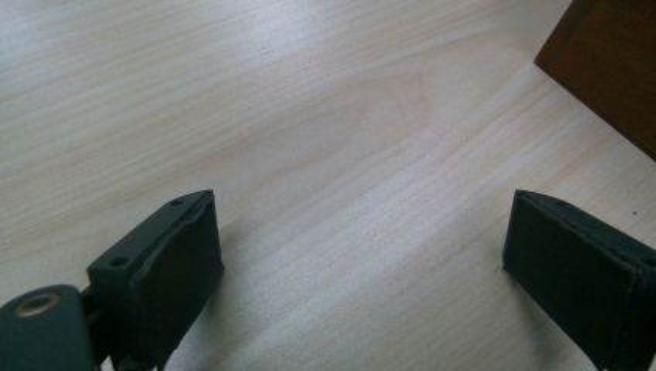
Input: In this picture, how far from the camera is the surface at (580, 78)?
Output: Looking through the camera, the surface at (580, 78) is about 13.0 centimeters away.
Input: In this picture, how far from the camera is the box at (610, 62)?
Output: Looking through the camera, the box at (610, 62) is about 12.0 centimeters away.
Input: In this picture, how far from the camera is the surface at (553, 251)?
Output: Looking through the camera, the surface at (553, 251) is about 7.3 centimeters away.
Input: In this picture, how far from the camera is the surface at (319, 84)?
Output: Looking through the camera, the surface at (319, 84) is about 13.8 centimeters away.
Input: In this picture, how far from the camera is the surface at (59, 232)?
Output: Looking through the camera, the surface at (59, 232) is about 10.8 centimeters away.
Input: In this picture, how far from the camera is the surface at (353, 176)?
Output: Looking through the camera, the surface at (353, 176) is about 11.7 centimeters away.
